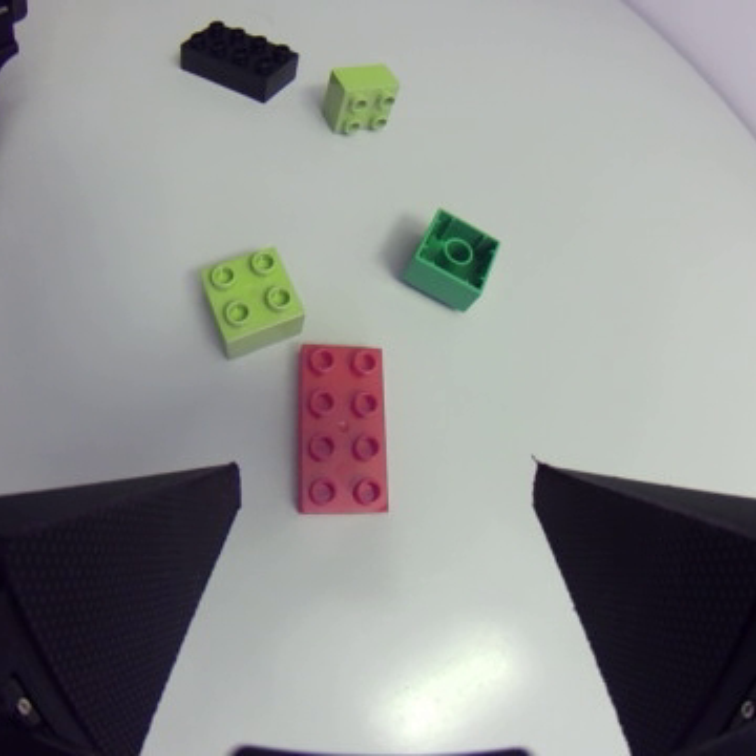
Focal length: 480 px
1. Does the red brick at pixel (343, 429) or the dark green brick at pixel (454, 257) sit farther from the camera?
Between the red brick at pixel (343, 429) and the dark green brick at pixel (454, 257), the object deeper in the scene is the dark green brick.
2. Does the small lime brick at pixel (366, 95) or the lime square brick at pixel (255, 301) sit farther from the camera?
Between the small lime brick at pixel (366, 95) and the lime square brick at pixel (255, 301), the object deeper in the scene is the small lime brick.
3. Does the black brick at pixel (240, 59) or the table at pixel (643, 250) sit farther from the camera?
Between the black brick at pixel (240, 59) and the table, the object deeper in the scene is the table.
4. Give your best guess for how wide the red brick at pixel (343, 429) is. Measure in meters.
The red brick at pixel (343, 429) measures 0.032 metres across.
